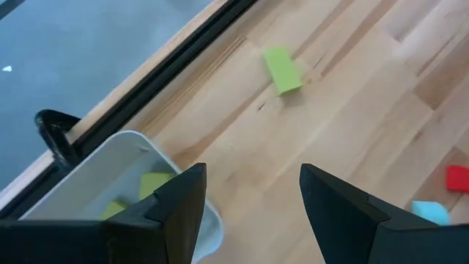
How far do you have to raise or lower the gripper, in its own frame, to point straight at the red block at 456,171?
Down 8.4 centimeters.
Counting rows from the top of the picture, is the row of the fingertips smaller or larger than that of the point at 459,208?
Smaller.
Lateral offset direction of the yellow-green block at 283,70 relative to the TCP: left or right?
Right.
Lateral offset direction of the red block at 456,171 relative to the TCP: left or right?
Right.
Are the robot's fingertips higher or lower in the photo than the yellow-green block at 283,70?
Lower.
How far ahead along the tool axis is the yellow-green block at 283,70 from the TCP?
Approximately 21.1 centimeters.
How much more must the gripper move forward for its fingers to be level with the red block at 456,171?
Approximately 15.5 centimeters.
